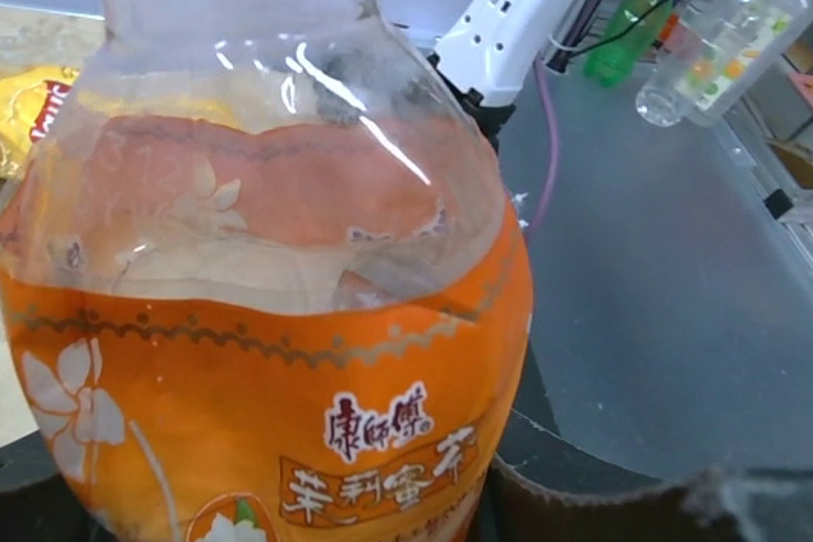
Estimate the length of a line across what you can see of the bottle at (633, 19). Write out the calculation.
True size: about 6.0 cm
Edges: (619, 9), (657, 35)
Size in the image = sqrt((657 - 619)^2 + (35 - 9)^2) = 46 px
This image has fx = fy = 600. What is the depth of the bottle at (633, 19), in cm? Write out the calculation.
Depth = focal length * true size / size in the image = 600 * 6.0 / 46 = 78.3 cm
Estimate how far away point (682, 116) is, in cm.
78.1
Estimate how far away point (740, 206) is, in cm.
71.2
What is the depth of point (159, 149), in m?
0.07
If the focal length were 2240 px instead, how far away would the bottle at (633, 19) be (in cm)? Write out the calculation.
Depth = focal length * true size / size in the image = 2240 * 6.0 / 46 = 292.2 cm
